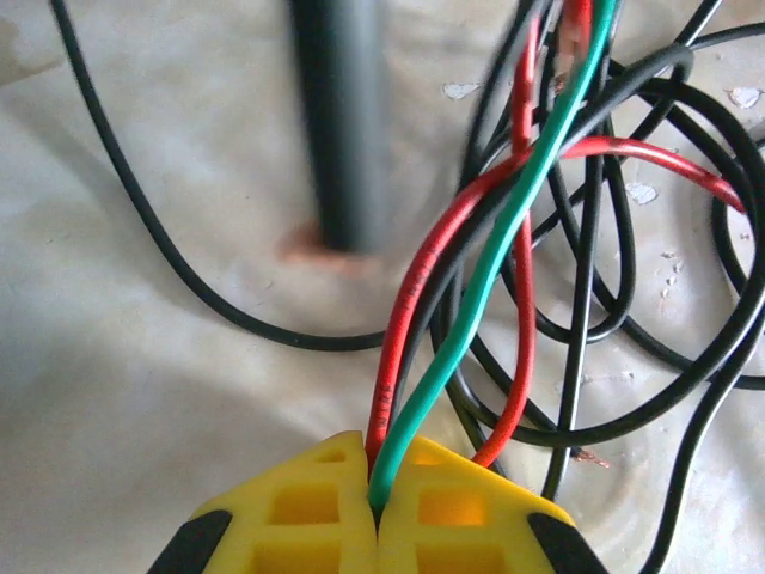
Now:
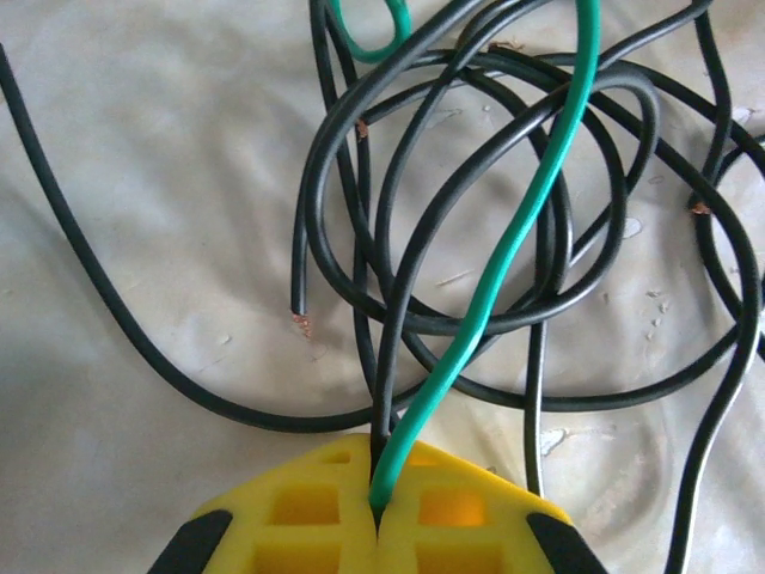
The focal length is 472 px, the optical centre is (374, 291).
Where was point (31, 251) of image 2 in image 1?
[89, 199]
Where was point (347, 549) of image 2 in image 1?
on the gripper
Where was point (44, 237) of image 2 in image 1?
[101, 186]
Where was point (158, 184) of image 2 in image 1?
[207, 142]
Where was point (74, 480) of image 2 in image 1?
[127, 406]
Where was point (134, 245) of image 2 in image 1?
[184, 196]
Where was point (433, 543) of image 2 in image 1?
on the gripper
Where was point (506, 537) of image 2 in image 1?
on the gripper
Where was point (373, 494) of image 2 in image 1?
on the gripper
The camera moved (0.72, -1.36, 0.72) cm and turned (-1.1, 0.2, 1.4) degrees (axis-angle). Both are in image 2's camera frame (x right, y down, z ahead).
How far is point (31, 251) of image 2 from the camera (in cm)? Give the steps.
Match in image 1: (89, 199)
Lens distortion: small
Corrected for the turn = (89, 199) rotated by (1.1, -0.2, -1.4) degrees = (83, 196)
Disparity in y = 196 - 251 = -55 px
Pixels from centre = 196 - 291 = -95 px
Depth = (focal length * move down - pixels from centre * move ahead) / disparity = (472 * (-1.36) - (-95) * 0.72) / (-55) = (-641.92 - (-68.4)) / (-55) = -573.52 / (-55) = 10.4 cm
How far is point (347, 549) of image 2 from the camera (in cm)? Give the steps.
Match in image 1: it moves with the camera, so can't triangulate
Depth by eye ≈ 5.7 cm
